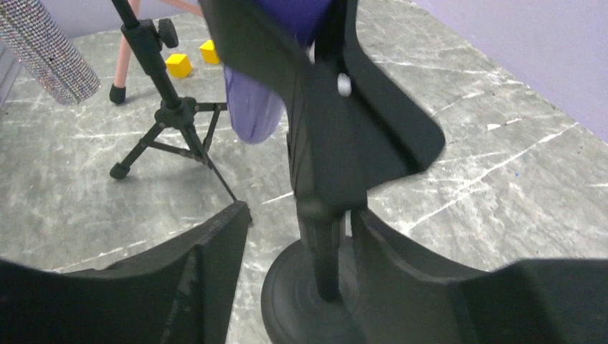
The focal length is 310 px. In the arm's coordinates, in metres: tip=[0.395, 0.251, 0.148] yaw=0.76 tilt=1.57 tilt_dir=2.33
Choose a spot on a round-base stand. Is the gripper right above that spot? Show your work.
Round-base stand: at (305, 320)
Where the gripper would land: (297, 209)
Error right in the image ≈ -0.006 m (measured parallel to the ground, though from here the point appears right of the landing spot)
Error up in the image ≈ -0.018 m
Image right, in the arm's axes = (cos(yaw), sin(yaw)) = (cos(0.76), sin(0.76)) = (0.725, 0.689)
Image up, in the arm's axes = (-sin(yaw), cos(yaw)) = (-0.689, 0.725)
Move = error right × image right + error up × image up = -0.006 × (0.725, 0.689) + (-0.018) × (-0.689, 0.725) = (0.008, -0.017) m
Target = tip + move = (0.395, 0.251) + (0.008, -0.017) = (0.403, 0.234) m
Distance to move = √(0.008² + (-0.017)²) = 0.019 m
Lined up (within 0.02 m)? 0.019 < 0.02, so yes
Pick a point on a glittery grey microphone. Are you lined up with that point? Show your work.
Glittery grey microphone: at (32, 36)
Where the gripper would land: (297, 209)
Error right in the image ≈ -0.190 m
Error up in the image ≈ 0.132 m
Image right, in the arm's axes = (cos(yaw), sin(yaw)) = (cos(0.76), sin(0.76)) = (0.725, 0.689)
Image up, in the arm's axes = (-sin(yaw), cos(yaw)) = (-0.689, 0.725)
Move = error right × image right + error up × image up = -0.190 × (0.725, 0.689) + 0.132 × (-0.689, 0.725) = (-0.229, -0.035) m
Target = tip + move = (0.395, 0.251) + (-0.229, -0.035) = (0.166, 0.216) m
Distance to move = √((-0.229)² + (-0.035)²) = 0.232 m
Lined up (within 0.02 m)? 0.232 ≥ 0.02, so no
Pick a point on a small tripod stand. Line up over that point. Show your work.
Small tripod stand: at (173, 116)
Where the gripper would land: (297, 209)
Error right in the image ≈ -0.126 m
Error up in the image ≈ 0.145 m
Image right, in the arm's axes = (cos(yaw), sin(yaw)) = (cos(0.76), sin(0.76)) = (0.725, 0.689)
Image up, in the arm's axes = (-sin(yaw), cos(yaw)) = (-0.689, 0.725)
Move = error right × image right + error up × image up = -0.126 × (0.725, 0.689) + 0.145 × (-0.689, 0.725) = (-0.191, 0.018) m
Target = tip + move = (0.395, 0.251) + (-0.191, 0.018) = (0.204, 0.269) m
Distance to move = √((-0.191)² + 0.018²) = 0.192 m
Lined up to begin with (within 0.02 m)? 0.192 ≥ 0.02, so no
